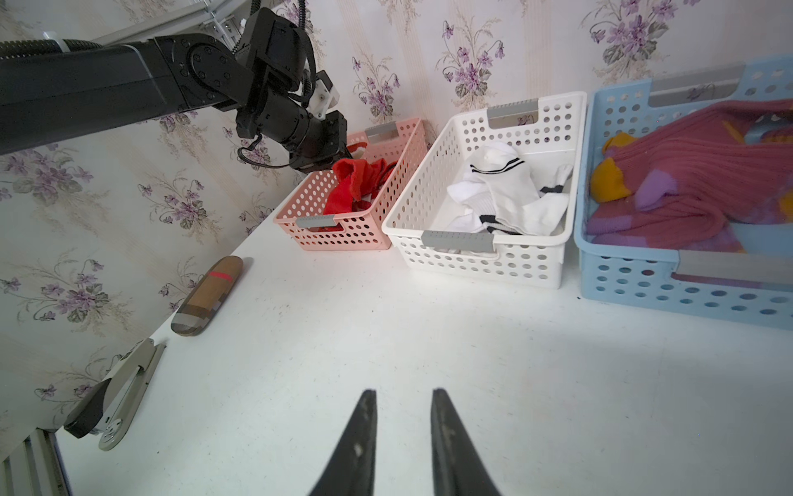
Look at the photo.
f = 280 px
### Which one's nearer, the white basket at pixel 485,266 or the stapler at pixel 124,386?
the white basket

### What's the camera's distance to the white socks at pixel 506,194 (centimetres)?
34.3 cm

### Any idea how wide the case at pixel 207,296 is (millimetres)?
57 mm

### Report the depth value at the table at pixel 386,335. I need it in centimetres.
34.3 cm

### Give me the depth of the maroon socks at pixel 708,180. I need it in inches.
9.8 in

